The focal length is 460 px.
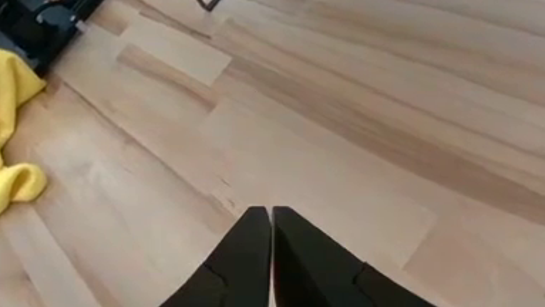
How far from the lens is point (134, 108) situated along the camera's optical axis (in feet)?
1.753

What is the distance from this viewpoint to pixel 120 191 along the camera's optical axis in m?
0.480

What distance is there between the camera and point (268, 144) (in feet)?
1.412

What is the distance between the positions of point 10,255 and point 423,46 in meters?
0.484

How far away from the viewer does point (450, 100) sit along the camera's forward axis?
38.0cm

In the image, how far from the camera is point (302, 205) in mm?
387

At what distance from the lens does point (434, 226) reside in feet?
1.109

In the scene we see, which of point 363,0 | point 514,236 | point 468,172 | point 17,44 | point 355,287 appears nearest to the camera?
point 355,287

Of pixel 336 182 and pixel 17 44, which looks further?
pixel 17 44

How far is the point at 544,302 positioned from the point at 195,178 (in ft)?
0.950

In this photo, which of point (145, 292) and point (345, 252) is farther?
point (145, 292)

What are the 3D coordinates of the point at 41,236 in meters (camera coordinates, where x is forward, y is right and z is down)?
(0.495, -0.256, 0.093)

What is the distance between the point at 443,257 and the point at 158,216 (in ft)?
0.830

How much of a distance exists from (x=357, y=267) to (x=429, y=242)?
0.279 meters

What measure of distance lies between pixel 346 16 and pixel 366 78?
84mm

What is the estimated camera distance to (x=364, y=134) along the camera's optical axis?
1.298 ft

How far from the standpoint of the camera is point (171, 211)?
440 millimetres

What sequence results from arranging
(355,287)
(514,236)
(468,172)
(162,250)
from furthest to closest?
(162,250) → (468,172) → (514,236) → (355,287)

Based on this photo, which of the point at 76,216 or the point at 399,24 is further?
the point at 76,216

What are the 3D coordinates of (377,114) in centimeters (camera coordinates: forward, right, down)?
(40.0, 8.7, -3.3)

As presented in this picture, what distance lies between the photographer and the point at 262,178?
0.416 m

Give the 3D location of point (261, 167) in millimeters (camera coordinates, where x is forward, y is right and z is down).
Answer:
(423, -11, 12)

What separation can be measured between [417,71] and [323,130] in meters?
0.092
